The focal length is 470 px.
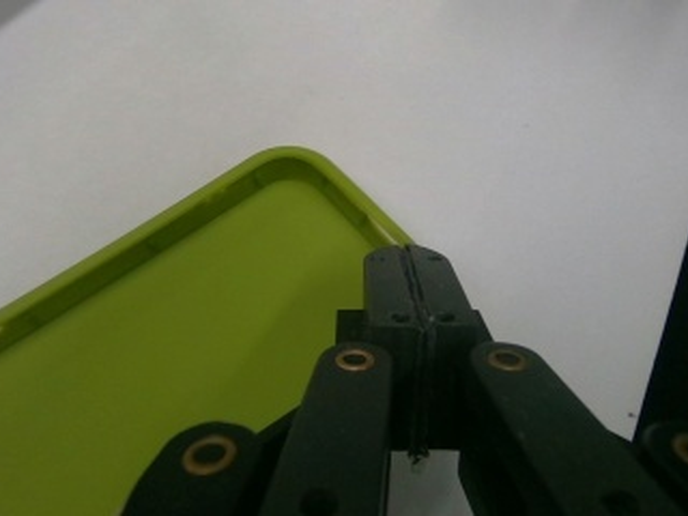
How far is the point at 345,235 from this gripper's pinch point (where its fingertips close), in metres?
0.02

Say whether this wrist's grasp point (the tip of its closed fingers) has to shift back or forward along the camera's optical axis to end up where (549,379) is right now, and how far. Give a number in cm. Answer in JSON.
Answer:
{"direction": "back", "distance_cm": 5.0}

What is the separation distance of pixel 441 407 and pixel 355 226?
0.06 meters

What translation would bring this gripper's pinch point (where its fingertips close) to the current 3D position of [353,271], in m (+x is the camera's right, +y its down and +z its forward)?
(-0.009, -0.004, 0.011)

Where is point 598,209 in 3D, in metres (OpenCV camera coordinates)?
(0.072, -0.014, 0.130)

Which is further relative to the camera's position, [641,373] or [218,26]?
[218,26]

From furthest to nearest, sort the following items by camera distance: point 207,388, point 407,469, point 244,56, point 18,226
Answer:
point 244,56 > point 18,226 > point 207,388 > point 407,469

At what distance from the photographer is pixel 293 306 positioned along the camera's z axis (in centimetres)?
12.0

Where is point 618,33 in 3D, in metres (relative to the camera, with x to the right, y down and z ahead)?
(0.096, -0.079, 0.160)

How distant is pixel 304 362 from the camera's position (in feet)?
0.37

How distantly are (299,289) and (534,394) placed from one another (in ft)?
0.24

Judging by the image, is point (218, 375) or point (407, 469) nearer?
point (407, 469)

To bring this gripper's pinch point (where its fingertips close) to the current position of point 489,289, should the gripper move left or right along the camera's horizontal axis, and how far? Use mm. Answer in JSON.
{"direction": "right", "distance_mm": 26}

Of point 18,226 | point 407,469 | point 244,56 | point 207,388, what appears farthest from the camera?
point 244,56

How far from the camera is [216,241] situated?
12.8 centimetres

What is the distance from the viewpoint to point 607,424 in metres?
0.10

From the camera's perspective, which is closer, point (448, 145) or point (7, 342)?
point (7, 342)

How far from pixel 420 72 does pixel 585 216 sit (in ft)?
0.24

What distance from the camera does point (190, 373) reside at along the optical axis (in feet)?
0.37

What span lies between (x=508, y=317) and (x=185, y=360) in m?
0.08

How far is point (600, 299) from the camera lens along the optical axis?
118 millimetres

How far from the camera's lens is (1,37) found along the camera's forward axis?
0.17 meters

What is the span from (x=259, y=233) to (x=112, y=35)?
101 millimetres

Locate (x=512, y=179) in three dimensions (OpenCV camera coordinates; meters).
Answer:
(0.049, -0.023, 0.135)

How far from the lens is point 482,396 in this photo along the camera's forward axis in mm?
63

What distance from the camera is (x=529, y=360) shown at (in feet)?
0.22

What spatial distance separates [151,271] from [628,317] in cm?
12.4
